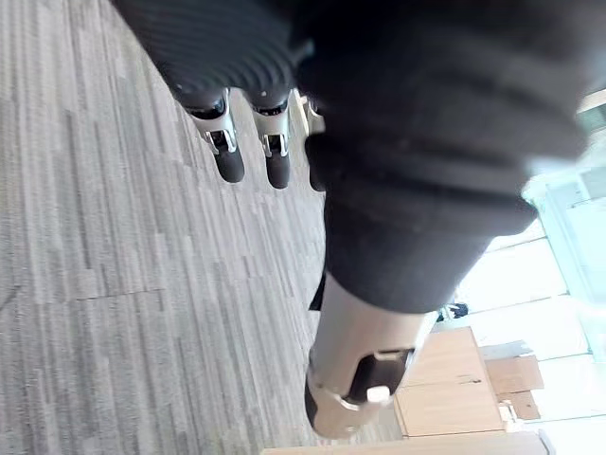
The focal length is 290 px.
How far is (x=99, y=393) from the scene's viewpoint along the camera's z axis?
1.998 ft

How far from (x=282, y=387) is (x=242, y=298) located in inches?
16.60

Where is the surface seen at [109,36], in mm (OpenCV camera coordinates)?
(-640, -631, 905)

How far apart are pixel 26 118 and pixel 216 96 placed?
81.9cm

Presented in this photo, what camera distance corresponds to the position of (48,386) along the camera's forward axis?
53.5 centimetres

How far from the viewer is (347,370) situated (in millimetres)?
99

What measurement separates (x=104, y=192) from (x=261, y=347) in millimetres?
772

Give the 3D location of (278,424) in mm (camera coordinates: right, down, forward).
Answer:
(-127, 732, 1121)

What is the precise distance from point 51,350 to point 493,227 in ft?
2.523

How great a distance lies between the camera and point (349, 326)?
0.089 metres

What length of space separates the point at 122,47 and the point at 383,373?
1251 mm

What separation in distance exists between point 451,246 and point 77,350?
78.1 cm

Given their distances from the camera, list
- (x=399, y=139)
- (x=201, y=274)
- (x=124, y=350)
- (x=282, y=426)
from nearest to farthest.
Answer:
(x=399, y=139) → (x=124, y=350) → (x=201, y=274) → (x=282, y=426)

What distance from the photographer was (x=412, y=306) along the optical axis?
0.245 feet

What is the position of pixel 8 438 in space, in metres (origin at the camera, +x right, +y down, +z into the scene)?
(-0.504, 0.337, 0.460)

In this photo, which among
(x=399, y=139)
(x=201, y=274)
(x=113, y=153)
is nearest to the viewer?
(x=399, y=139)

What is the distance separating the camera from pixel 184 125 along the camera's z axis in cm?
111.5

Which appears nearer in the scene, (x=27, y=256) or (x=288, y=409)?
(x=27, y=256)

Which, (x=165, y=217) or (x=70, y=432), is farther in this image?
(x=165, y=217)

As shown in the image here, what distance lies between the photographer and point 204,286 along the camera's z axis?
3.198 ft

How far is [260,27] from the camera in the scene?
0.198 feet

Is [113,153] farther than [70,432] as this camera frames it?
Yes

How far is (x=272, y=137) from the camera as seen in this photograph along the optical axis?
15.6 centimetres
